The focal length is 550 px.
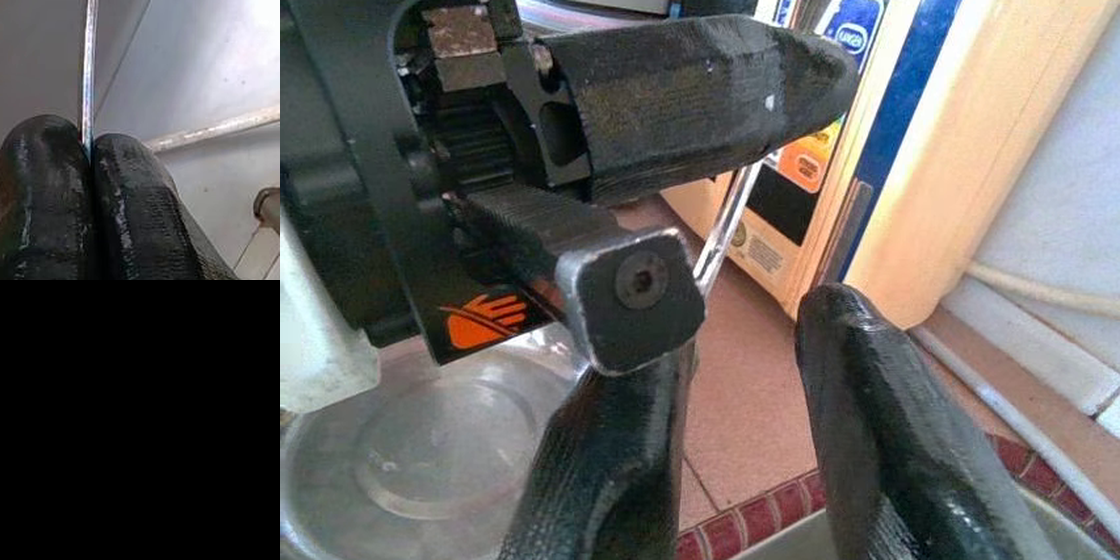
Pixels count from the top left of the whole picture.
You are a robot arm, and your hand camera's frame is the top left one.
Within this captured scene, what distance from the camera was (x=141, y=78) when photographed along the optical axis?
41.3cm

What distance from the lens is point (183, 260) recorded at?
0.211 feet

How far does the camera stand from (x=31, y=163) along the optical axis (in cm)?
8.0

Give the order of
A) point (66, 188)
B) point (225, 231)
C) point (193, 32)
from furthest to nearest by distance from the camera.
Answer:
point (225, 231), point (193, 32), point (66, 188)

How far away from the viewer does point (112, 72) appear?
40.7cm

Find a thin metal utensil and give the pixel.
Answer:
(90,21)

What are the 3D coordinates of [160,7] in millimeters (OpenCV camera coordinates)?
(14, -99, 400)

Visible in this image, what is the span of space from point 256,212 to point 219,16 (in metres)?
0.166

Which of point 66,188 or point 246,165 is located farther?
point 246,165

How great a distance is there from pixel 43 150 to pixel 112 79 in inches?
12.89

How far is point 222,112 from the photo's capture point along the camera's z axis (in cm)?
43.3

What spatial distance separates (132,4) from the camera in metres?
0.396

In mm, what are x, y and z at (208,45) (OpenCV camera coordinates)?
(50, -72, 416)

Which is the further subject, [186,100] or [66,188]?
[186,100]

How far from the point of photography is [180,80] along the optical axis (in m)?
0.419

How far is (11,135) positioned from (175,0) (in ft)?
1.057

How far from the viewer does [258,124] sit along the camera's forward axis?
0.409 meters
